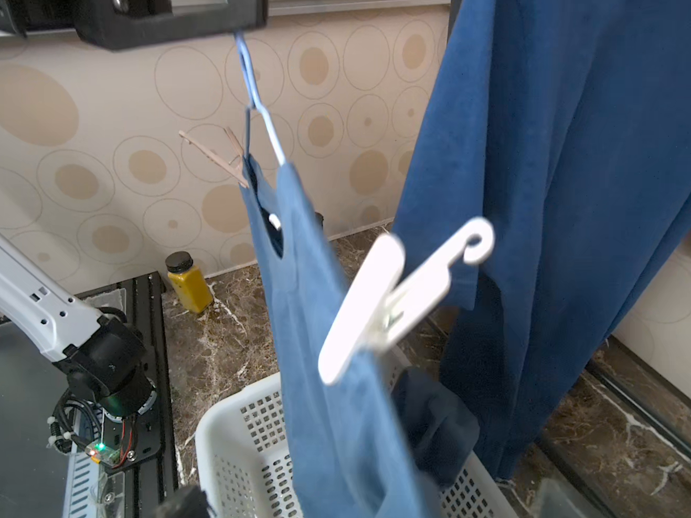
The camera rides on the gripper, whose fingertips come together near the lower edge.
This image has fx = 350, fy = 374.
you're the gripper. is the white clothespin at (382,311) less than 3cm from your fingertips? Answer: no
